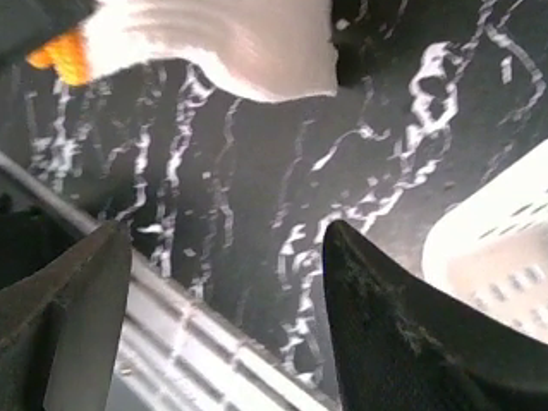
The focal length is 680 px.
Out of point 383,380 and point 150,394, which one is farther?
point 150,394

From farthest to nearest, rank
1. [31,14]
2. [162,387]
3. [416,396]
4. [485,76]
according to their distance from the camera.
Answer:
[162,387], [485,76], [31,14], [416,396]

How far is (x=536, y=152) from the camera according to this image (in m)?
0.213

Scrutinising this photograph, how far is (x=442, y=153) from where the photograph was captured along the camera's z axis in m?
0.324

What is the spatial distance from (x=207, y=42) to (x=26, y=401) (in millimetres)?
150

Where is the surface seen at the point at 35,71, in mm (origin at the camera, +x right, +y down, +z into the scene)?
(-199, -112, 545)

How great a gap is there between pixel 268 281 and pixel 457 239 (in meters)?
0.185

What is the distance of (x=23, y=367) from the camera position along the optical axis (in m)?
0.076

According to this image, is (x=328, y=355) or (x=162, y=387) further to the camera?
(x=162, y=387)

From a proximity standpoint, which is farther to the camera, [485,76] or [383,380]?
[485,76]

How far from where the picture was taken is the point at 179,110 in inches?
17.21

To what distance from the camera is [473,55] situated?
308 mm

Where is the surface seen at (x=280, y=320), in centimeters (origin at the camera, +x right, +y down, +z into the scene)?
(0.4, 6.6, 40.1)

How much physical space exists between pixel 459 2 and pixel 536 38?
0.040 metres

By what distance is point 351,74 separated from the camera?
351 millimetres

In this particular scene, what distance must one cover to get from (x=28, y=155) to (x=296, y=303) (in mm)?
297

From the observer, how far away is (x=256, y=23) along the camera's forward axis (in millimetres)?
221

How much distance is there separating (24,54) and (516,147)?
8.38 inches

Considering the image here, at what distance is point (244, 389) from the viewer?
0.426m

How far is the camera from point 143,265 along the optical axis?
0.478 metres

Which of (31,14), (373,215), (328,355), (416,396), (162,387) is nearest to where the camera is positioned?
(416,396)

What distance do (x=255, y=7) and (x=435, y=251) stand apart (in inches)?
4.10

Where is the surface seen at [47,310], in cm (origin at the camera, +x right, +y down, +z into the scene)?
(-3.1, 1.4, 9.1)
